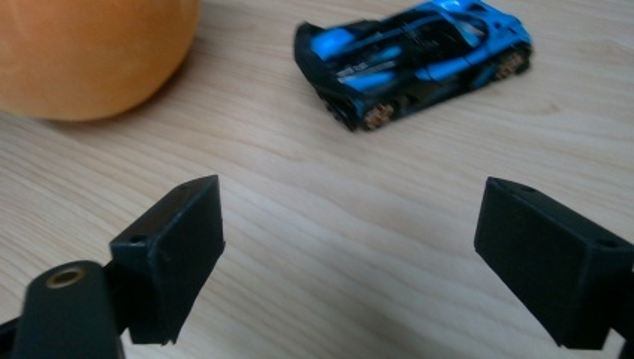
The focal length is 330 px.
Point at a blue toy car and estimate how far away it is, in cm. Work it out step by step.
Position in the image: (386, 66)
Edge pixels: (309, 81), (530, 42)
Apparent size = sqrt((530 - 309)^2 + (81 - 42)^2) = 224 px
Actual size ≈ 13.2 cm
Distance = focal length * actual size / apparent size = 330 * 13.2 / 224 = 19.4 cm
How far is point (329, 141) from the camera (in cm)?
18.4
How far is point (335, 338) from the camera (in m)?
0.130
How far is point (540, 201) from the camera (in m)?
0.075
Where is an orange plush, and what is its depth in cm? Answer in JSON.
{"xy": [93, 53], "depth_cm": 14.5}
